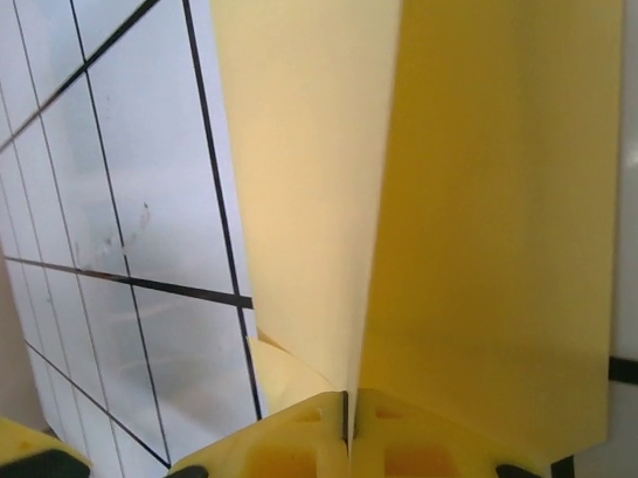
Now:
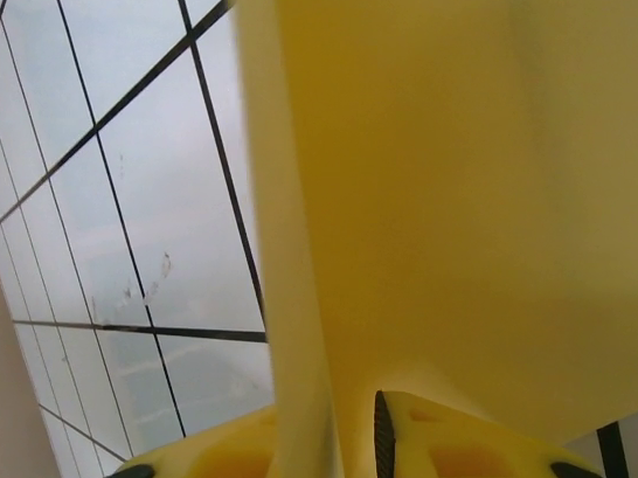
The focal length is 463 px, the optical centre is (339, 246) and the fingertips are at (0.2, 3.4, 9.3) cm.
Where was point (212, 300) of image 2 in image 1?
[184, 257]
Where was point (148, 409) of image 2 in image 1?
[122, 359]
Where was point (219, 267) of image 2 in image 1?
[193, 223]
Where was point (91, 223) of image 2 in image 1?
[78, 167]
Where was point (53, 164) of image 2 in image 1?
[44, 100]
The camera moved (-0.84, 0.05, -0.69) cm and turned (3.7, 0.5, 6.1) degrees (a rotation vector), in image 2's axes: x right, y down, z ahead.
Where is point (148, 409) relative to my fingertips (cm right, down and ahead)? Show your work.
Same point in image 1: (122, 359)
Lens distortion: small
With the camera's turn undone = (122, 359) rotated by (-3.7, -0.5, -6.1) degrees = (128, 415)
Parallax in x = 128 - 148 = -20 px
Pixels from centre = 128 - 339 = -211 px
Depth = (focal length × move right - pixels from centre × move ahead) / parallax = (463 × (-0.84) - (-211) × (-0.69)) / (-20) = (-388.92 - 145.59) / (-20) = -534.51 / (-20) = 26.7 cm
Right of the camera = (x - centre x) × depth / focal length = (148 - 339) × 26.7 / 463 = -11.0 cm
Down from the camera = (y - centre y) × depth / focal length = (409 - 246) × 26.7 / 463 = 9.4 cm
Offset = (right, down, depth) - fingertips = (-11.0, 9.4, 26.7) - (0.2, 3.4, 9.3) = (-11.2, 6.0, 17.4) cm
Would the fingertips close on that exact spot? no
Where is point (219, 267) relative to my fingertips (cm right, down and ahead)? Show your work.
Same point in image 1: (193, 223)
Lens distortion: small
With the camera's turn undone = (193, 223) rotated by (-3.7, -0.5, -6.1) degrees = (189, 269)
Parallax in x = 189 - 219 = -30 px
Pixels from centre = 189 - 339 = -150 px
Depth = (focal length × move right - pixels from centre × move ahead) / parallax = (463 × (-0.84) - (-150) × (-0.69)) / (-30) = (-388.92 - 103.5) / (-30) = -492.42 / (-30) = 16.4 cm
Right of the camera = (x - centre x) × depth / focal length = (219 - 339) × 16.4 / 463 = -4.3 cm
Down from the camera = (y - centre y) × depth / focal length = (267 - 246) × 16.4 / 463 = 0.7 cm
Offset = (right, down, depth) - fingertips = (-4.3, 0.7, 16.4) - (0.2, 3.4, 9.3) = (-4.5, -2.7, 7.1) cm
Would the fingertips close on that exact spot? no
